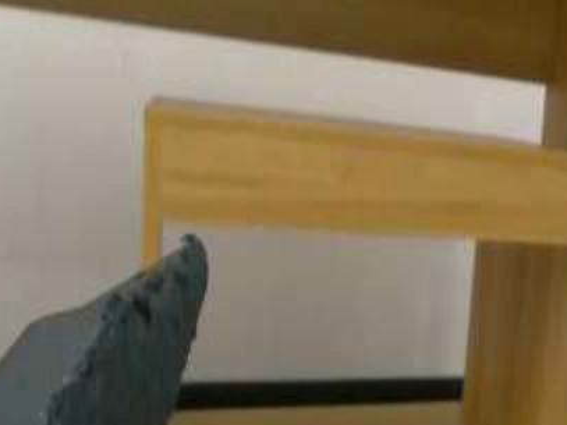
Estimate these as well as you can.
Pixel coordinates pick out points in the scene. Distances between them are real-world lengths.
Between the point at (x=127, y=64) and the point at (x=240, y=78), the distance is 203 mm.
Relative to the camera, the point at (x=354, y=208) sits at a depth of 809 mm.
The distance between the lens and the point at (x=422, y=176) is 813 mm.
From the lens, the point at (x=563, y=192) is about 833 mm away.
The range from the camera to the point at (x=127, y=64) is 1359 mm.
